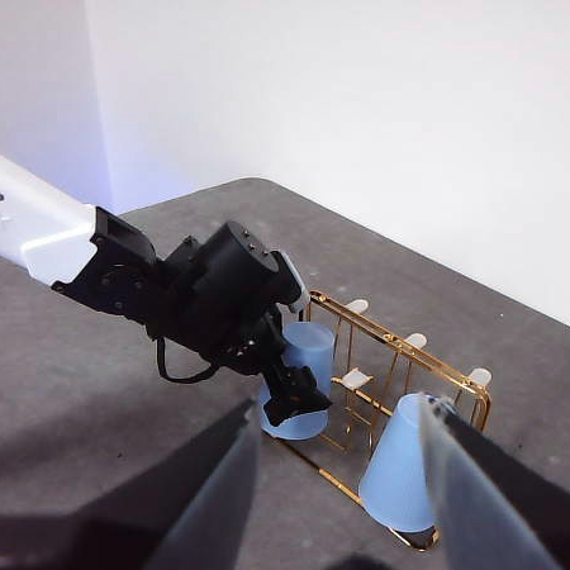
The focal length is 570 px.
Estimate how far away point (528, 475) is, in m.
0.095
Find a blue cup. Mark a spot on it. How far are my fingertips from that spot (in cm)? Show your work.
Where the fingertips would meet: pixel (355, 439), depth ~ 12.3 cm
Blue cup: pixel (393, 490), depth ~ 50.8 cm
Ahead = object depth - fingertip depth = 50.8 - 12.3 = 38.5 cm
Right of the fingertips ~ 3.7 cm
Down from the fingertips ~ 13.8 cm
Distance = sqrt(ahead**2 + right**2 + down**2) = sqrt(38.5**2 + 3.7**2 + 13.8**2) = 41.1 cm
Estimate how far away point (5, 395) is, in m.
0.660
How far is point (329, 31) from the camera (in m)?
0.937
